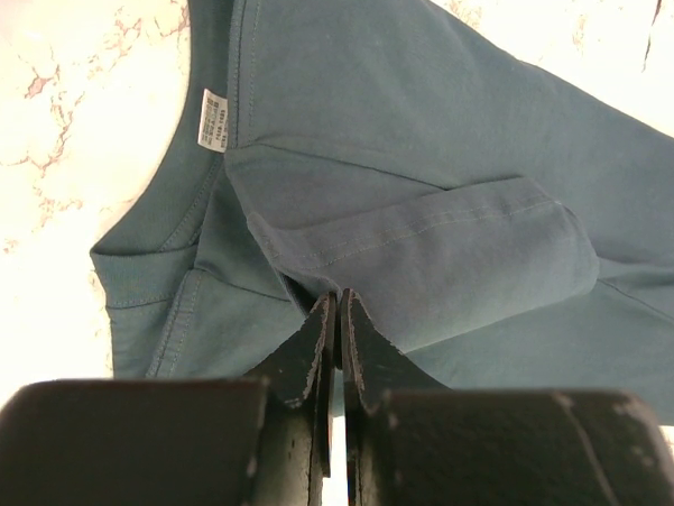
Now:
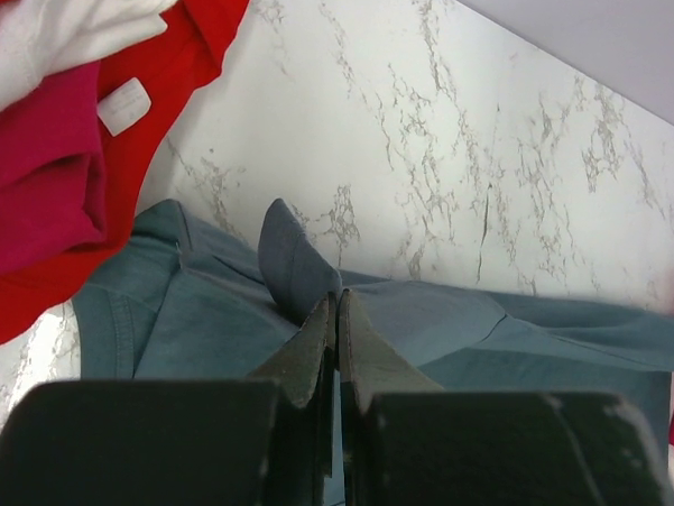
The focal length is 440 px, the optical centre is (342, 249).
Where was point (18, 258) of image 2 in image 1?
out of view
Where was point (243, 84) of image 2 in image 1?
out of view
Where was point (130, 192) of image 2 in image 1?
out of view
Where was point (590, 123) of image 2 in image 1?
out of view
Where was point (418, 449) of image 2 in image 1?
on the gripper
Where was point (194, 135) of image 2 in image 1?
out of view
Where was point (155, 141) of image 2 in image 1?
out of view
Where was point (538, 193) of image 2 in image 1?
out of view
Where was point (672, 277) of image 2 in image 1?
out of view
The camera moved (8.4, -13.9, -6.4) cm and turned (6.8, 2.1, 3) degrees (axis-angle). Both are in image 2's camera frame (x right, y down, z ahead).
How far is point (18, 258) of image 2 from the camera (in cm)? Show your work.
Match in image 1: out of view, so can't triangulate
Estimated depth ≈ 16.9 cm
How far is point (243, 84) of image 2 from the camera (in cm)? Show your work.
Match in image 1: out of view, so can't triangulate
Estimated depth ≈ 33.8 cm
